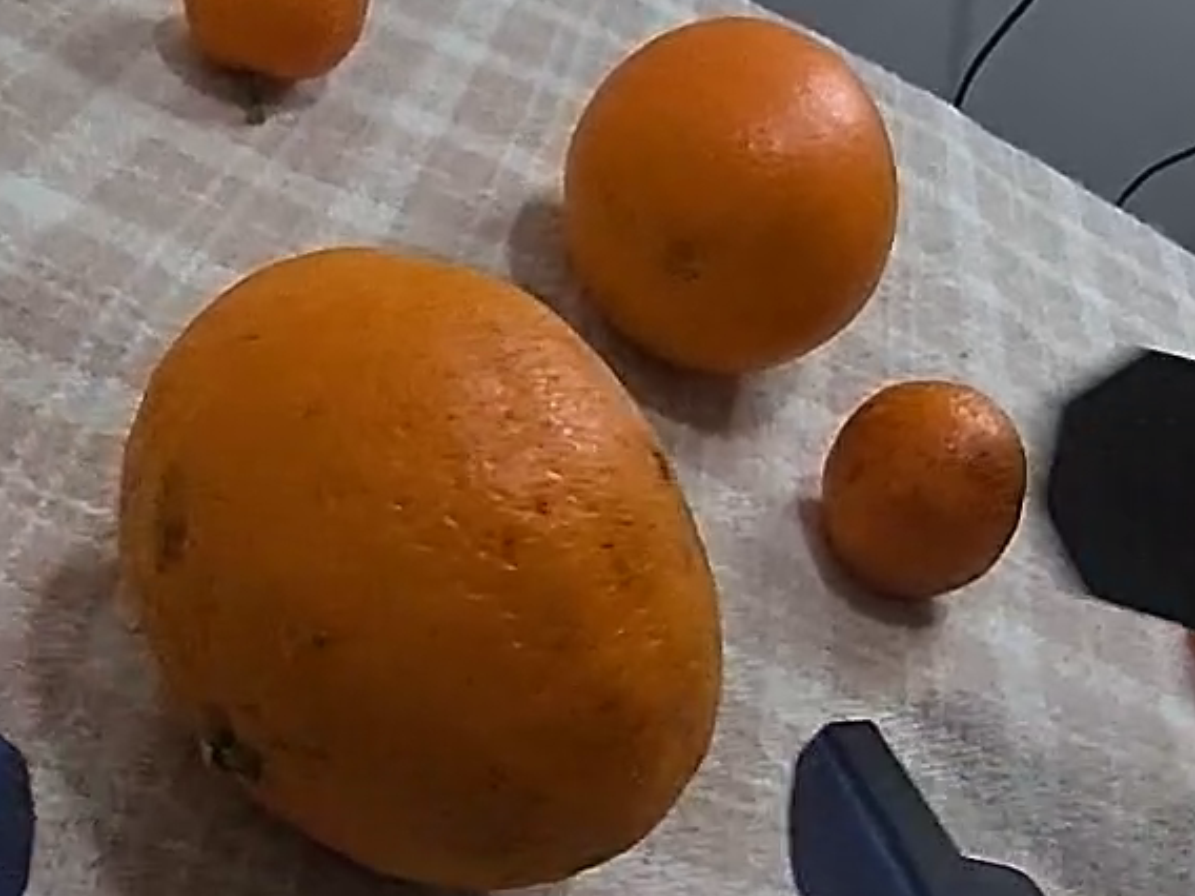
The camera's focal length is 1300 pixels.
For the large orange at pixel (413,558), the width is 5 cm.
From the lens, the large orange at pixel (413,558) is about 11 cm away.
